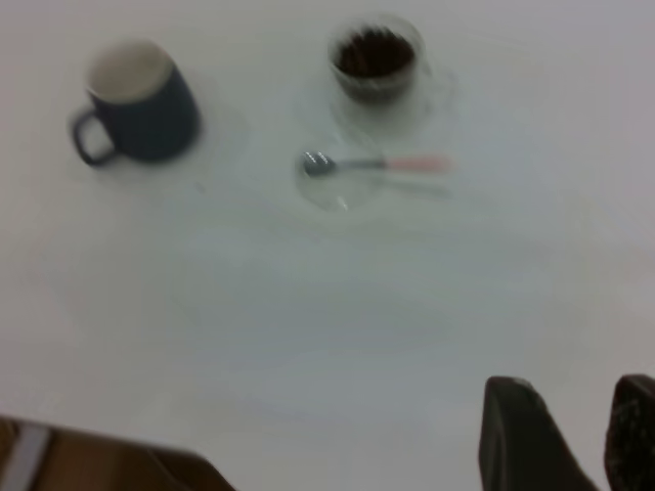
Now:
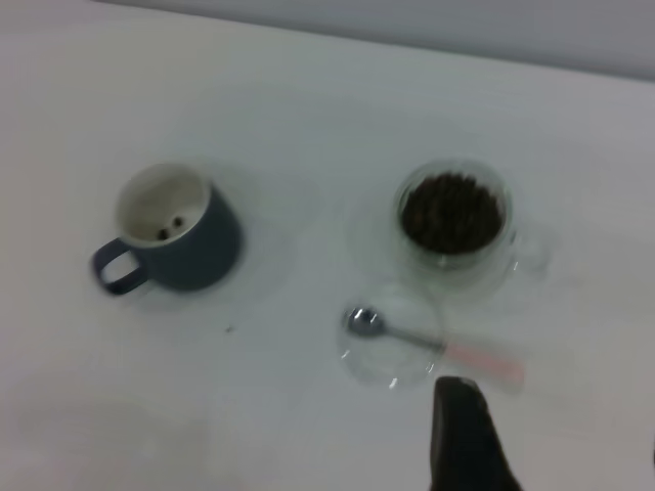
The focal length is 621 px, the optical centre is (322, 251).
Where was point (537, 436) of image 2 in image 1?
[468, 219]
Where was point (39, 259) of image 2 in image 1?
[15, 151]
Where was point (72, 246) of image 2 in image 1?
[44, 137]
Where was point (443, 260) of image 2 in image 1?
[375, 85]
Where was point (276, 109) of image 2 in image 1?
[220, 17]
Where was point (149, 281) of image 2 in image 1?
[121, 155]
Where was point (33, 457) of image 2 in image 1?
[28, 300]
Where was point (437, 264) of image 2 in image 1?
[372, 95]
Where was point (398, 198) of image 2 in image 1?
[335, 48]
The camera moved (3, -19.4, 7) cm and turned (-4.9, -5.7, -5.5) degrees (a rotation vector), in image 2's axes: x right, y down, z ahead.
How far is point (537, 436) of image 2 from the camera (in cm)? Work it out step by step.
Same point in image 1: (468, 219)
Lens distortion: small
With the camera's turn undone = (468, 219) rotated by (4.9, 5.7, 5.5) degrees = (541, 181)
Shift in y = 181 - 436 = -255 px
Pixels from centre = 181 - 251 = -70 px
Depth = (focal length * move down - pixels from centre * move ahead) / shift = (621 * (-19.4) - (-70) * 7) / (-255) = (-12047.4 - (-490)) / (-255) = -11557.4 / (-255) = 45.3 cm
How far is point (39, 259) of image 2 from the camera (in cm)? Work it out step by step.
Same point in image 1: (15, 151)
Lens distortion: small
With the camera's turn undone = (15, 151) rotated by (4.9, 5.7, 5.5) degrees = (96, 75)
Shift in y = 75 - 259 = -184 px
Pixels from centre = 75 - 251 = -176 px
Depth = (focal length * move down - pixels from centre * move ahead) / shift = (621 * (-19.4) - (-176) * 7) / (-184) = (-12047.4 - (-1232)) / (-184) = -10815.4 / (-184) = 58.8 cm
